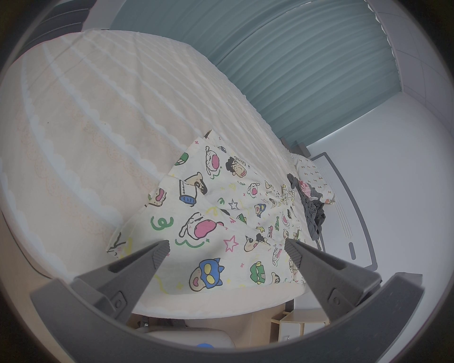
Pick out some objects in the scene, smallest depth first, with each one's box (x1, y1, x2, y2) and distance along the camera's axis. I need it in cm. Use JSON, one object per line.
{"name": "white cartoon print blanket", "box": [108, 131, 308, 294], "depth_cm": 16.2}
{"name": "dark gray clothing", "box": [287, 173, 326, 241], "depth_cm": 74.5}
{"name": "white patterned pillow", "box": [291, 153, 335, 204], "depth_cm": 105.9}

